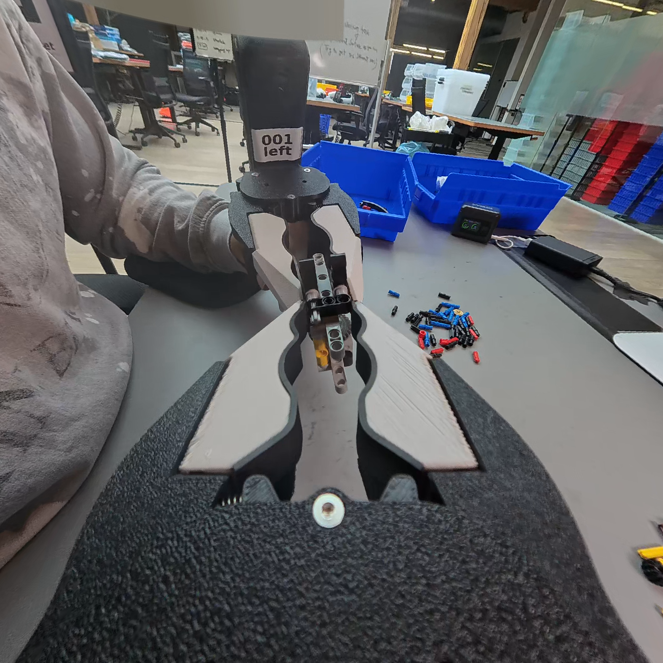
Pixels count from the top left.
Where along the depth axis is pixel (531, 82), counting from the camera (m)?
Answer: 4.619 m.
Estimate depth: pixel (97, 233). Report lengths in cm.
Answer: It's about 32.5 cm away.
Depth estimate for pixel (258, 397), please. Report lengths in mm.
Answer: Roughly 80 mm.
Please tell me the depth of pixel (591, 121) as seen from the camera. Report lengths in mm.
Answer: 3868 mm, roughly.
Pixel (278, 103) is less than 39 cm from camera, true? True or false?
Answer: True
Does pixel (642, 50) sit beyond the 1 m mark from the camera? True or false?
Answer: True
